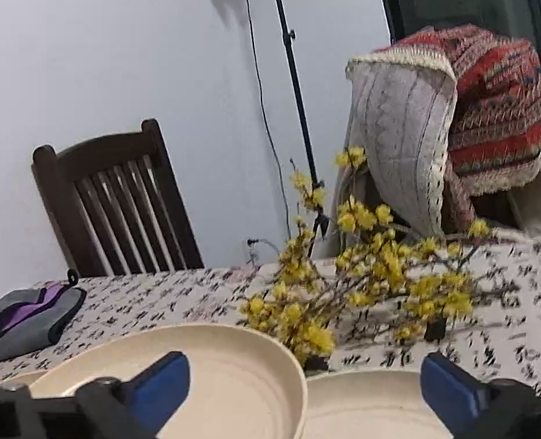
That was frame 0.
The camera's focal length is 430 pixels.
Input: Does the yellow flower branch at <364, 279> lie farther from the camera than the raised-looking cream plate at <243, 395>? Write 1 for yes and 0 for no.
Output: 1
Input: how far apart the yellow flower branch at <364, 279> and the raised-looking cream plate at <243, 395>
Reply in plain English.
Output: Just about 14 cm.
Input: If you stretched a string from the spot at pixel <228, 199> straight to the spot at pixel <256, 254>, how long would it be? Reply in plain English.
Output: Best guess: 26 cm.
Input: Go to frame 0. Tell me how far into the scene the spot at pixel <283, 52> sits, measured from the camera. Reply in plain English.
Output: The depth is 155 cm.
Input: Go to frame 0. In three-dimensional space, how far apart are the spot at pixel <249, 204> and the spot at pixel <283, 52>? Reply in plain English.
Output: Close to 60 cm.
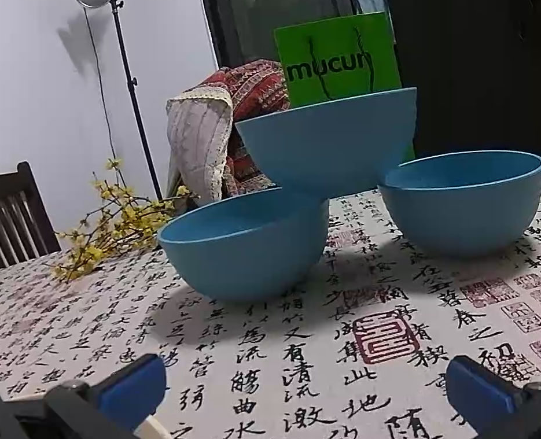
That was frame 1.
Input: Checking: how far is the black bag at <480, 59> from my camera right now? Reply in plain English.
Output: It's roughly 51 cm from the lens.
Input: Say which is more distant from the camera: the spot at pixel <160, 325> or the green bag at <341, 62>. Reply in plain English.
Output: The green bag at <341, 62> is more distant.
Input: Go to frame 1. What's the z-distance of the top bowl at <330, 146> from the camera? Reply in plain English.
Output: Looks like 29 cm.
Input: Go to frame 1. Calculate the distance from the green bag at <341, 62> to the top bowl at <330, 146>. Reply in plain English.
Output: Roughly 36 cm.
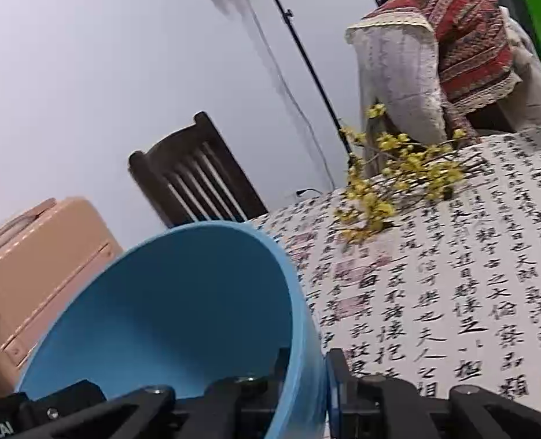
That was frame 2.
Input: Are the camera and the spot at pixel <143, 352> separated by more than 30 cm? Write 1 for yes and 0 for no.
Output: 0
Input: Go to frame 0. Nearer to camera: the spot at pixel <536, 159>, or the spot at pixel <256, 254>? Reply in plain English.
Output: The spot at pixel <536, 159> sits closer.
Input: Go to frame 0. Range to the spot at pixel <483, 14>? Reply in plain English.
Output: I'd estimate 150 cm.
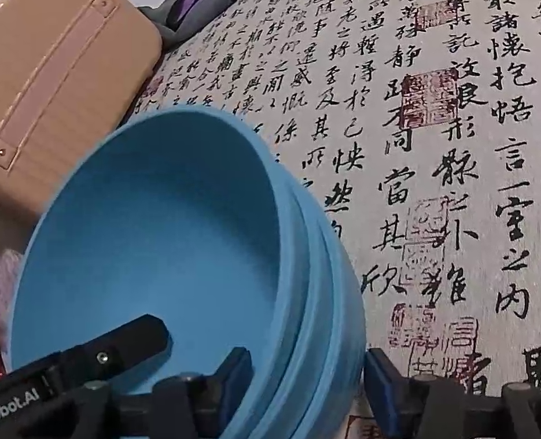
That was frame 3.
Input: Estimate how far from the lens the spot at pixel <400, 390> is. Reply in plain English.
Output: Roughly 10 cm from the viewpoint.
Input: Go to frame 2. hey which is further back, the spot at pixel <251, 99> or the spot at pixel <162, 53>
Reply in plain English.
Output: That would be the spot at pixel <251, 99>.
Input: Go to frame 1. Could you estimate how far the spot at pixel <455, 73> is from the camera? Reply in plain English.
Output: 54 cm, roughly.
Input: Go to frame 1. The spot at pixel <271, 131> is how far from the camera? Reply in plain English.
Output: It's roughly 30 cm from the lens.
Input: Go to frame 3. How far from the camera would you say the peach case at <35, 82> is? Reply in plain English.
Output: Maybe 42 cm.
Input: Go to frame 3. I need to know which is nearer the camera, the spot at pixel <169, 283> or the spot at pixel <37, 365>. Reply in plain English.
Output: The spot at pixel <37, 365>, it seems.
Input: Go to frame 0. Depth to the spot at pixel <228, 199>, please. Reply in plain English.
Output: Close to 149 cm.
